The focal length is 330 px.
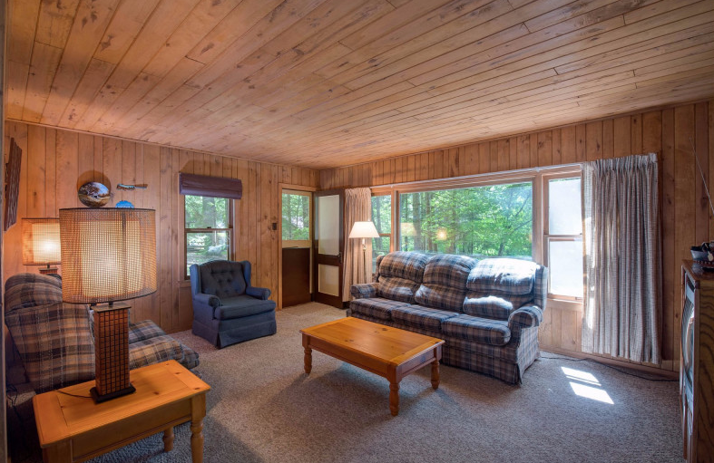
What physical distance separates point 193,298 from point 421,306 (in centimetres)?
281

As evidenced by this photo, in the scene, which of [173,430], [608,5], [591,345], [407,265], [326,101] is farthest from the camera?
[407,265]

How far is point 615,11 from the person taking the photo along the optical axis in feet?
5.53

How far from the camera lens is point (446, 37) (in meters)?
1.91

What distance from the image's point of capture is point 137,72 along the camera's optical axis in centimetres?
229

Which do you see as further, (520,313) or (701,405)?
(520,313)

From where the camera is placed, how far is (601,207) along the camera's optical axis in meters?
3.35

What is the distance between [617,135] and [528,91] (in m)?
1.38

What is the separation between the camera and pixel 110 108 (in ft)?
9.76

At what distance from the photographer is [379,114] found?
3.21m

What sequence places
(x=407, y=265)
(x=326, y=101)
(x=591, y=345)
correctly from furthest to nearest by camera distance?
(x=407, y=265) → (x=591, y=345) → (x=326, y=101)

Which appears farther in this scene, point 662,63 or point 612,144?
point 612,144

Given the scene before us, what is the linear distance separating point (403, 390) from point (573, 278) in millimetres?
2291

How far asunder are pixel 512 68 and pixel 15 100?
12.9 ft

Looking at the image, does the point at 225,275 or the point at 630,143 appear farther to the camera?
the point at 225,275

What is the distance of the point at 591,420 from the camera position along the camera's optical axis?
2381 millimetres

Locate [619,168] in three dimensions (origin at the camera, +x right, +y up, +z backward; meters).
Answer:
(2.54, 0.61, -3.24)

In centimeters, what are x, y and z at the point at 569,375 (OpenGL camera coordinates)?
(197, -134, -311)

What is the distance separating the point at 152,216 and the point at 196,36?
1051 mm

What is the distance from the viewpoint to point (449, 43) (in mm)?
1967

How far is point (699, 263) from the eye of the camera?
68.7 inches

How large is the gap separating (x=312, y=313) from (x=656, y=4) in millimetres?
4927

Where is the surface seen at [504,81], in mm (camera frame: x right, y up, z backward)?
(1097, 1117, -2478)
